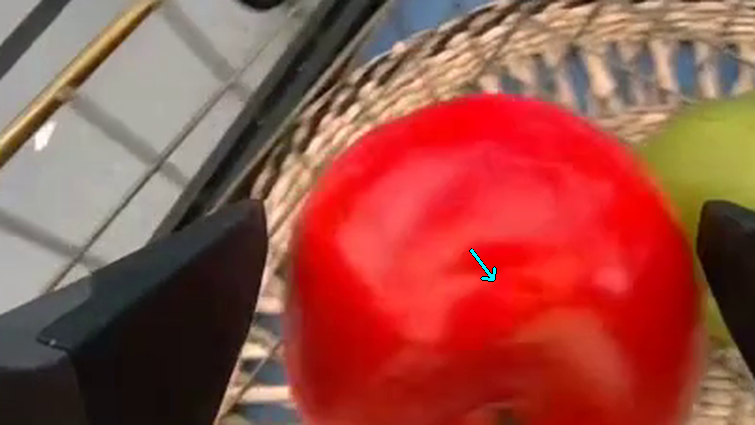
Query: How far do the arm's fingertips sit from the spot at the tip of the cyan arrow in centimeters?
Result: 2.2 cm, roughly.
